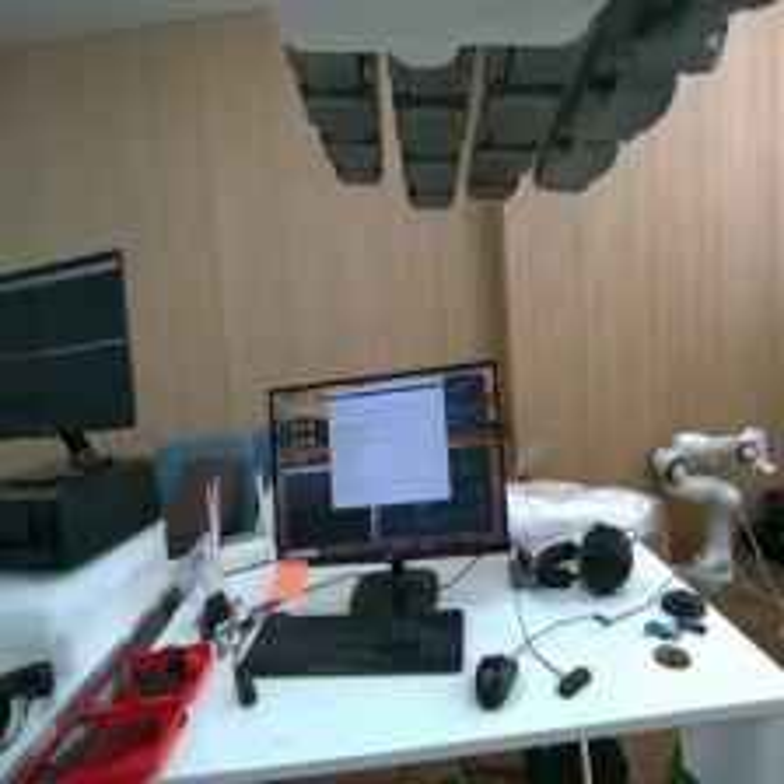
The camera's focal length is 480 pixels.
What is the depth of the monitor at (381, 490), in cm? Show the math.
Physical size: about 51.9 cm
Edges: (278, 497), (501, 483)
Apparent size = sqrt((501 - 278)^2 + (497 - 483)^2) = 223 px
Distance from the camera = focal length * physical size / apparent size = 480 * 51.9 / 223 = 111.7 cm
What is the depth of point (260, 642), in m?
1.002
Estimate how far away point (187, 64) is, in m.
2.736
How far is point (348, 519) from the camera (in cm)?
111.0
